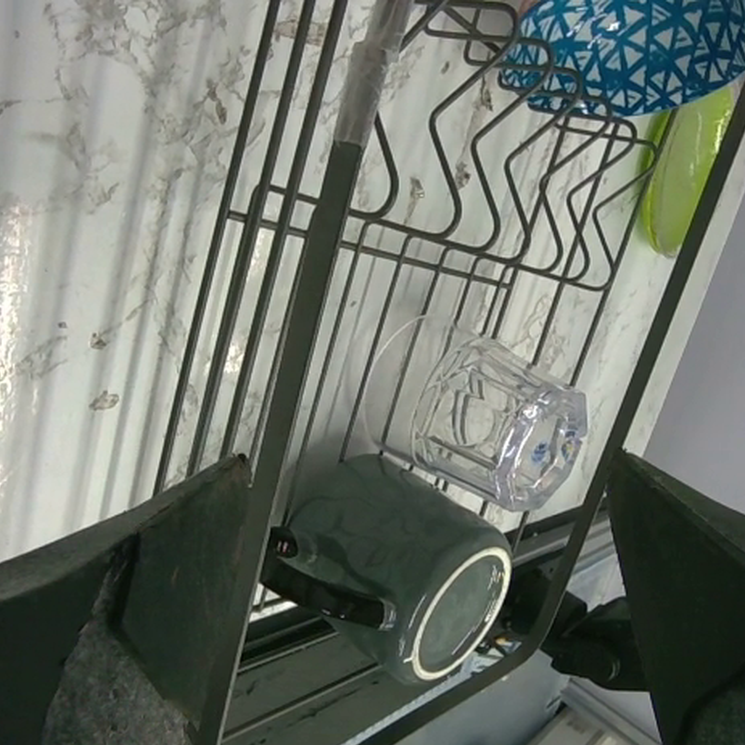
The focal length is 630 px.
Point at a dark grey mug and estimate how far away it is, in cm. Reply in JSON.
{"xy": [404, 570], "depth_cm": 27.8}
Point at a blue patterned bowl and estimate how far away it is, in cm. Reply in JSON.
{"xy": [644, 57], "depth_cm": 32.0}
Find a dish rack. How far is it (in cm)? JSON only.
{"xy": [486, 216], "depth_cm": 38.2}
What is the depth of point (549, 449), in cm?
30.8
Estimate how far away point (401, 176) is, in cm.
31.8
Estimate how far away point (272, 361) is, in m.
0.301
